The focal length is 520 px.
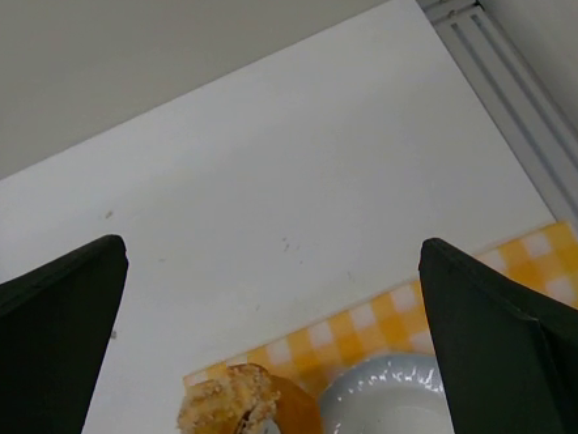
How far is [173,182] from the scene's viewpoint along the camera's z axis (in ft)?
2.347

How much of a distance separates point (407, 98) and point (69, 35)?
1.400ft

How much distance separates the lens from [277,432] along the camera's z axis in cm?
38.6

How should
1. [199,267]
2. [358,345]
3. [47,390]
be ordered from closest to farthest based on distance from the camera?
[47,390]
[358,345]
[199,267]

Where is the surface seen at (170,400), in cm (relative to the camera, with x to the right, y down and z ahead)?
(-13.7, 21.2, 60.8)

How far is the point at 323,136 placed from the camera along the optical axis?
0.674m

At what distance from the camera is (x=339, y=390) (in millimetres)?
522

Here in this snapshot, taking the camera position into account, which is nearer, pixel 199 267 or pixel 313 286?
pixel 313 286

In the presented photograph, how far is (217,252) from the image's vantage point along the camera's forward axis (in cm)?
65.8

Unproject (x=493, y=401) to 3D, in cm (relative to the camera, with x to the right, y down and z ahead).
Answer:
(3.7, 3.4, 9.5)

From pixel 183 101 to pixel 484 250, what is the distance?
47.0 centimetres

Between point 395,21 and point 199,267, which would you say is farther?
point 395,21

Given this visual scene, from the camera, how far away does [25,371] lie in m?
0.100

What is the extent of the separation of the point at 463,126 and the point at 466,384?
0.564 metres

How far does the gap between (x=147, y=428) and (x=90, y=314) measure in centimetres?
53.5

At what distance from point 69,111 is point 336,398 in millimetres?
524

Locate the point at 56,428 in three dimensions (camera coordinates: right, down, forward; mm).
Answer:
(-50, 46, 113)

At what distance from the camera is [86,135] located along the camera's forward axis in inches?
30.54

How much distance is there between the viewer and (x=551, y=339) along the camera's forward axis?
76 millimetres

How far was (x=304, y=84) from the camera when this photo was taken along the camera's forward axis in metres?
0.711

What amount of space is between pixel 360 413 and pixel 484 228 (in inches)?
9.49

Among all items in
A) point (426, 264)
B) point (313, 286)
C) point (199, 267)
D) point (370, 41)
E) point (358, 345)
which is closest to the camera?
point (426, 264)

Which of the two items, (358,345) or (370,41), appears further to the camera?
(370,41)
